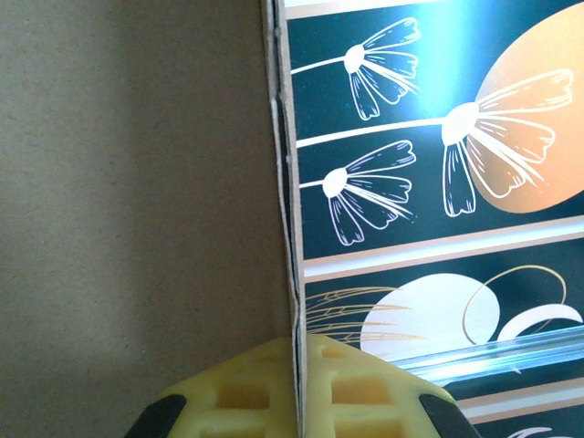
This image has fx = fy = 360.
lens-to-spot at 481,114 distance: 17.6 in
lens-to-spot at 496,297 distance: 23.9 in
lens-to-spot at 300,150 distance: 17.5 in
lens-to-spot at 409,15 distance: 15.1 in
